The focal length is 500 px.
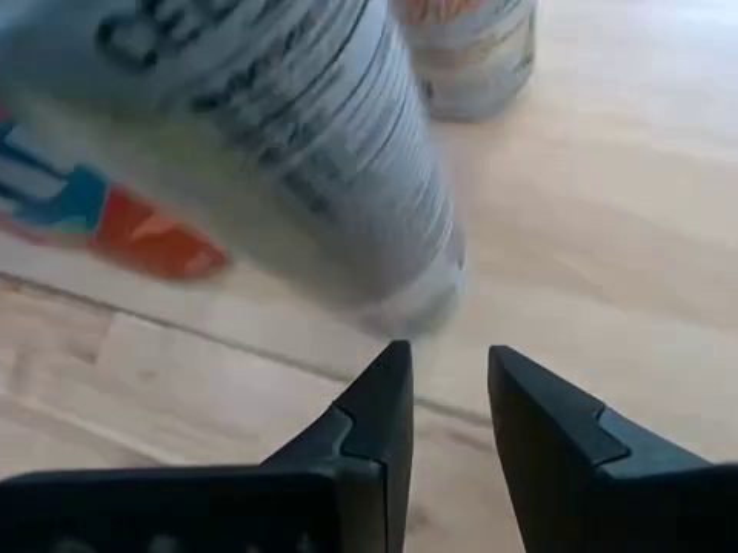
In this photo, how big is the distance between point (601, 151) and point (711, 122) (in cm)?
4.0

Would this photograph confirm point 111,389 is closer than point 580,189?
No

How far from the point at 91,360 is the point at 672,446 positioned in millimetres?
431

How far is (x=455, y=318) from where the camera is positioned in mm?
178

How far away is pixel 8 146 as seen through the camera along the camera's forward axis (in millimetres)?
126

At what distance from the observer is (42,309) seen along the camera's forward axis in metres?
0.436

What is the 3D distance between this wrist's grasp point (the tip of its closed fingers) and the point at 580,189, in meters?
0.103

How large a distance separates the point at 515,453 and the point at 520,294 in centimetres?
9.6

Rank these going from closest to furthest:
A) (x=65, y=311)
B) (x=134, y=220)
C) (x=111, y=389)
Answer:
(x=134, y=220) → (x=111, y=389) → (x=65, y=311)

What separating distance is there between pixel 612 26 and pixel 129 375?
1.258ft

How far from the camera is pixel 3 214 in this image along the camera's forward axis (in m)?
0.145

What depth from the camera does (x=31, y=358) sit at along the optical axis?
0.425 m

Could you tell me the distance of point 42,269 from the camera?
0.448 m

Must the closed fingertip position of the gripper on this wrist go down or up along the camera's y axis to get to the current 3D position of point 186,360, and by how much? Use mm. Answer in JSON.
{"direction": "down", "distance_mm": 43}

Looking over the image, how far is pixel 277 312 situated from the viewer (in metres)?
0.367

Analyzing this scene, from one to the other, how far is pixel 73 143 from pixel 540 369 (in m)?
0.080

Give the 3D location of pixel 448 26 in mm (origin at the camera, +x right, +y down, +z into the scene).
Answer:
(26, -81, 159)

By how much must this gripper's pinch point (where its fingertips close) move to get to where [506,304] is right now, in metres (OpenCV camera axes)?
(0.028, -0.009, 0.066)

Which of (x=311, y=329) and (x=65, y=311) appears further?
(x=65, y=311)

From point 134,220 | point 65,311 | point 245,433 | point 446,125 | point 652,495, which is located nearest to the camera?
point 652,495

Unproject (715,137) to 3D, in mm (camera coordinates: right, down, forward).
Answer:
(125, -50, 168)

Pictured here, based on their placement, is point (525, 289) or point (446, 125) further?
point (446, 125)

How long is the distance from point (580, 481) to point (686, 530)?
20 mm

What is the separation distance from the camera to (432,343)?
0.178m

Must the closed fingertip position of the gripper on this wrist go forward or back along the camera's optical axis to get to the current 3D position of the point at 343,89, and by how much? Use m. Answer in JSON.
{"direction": "back", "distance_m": 0.035}

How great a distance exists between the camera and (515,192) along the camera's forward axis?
184 millimetres

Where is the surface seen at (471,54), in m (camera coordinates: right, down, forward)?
(0.036, -0.077, 0.169)
